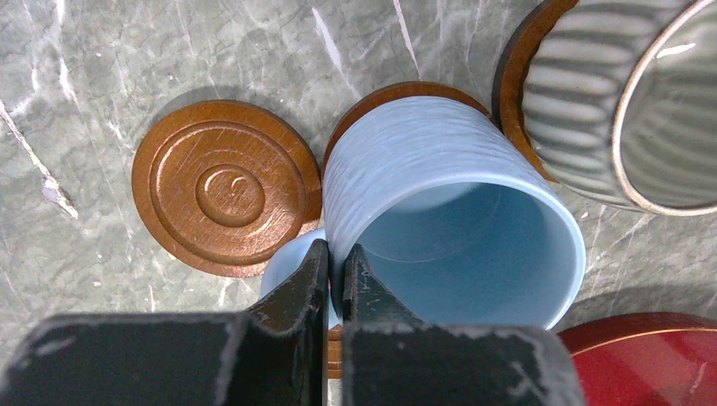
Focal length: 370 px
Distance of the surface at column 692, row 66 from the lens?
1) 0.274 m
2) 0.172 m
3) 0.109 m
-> 2
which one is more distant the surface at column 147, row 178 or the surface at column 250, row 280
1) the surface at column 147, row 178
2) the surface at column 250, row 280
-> 2
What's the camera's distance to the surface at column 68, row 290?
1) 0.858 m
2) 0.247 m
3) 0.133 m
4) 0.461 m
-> 2
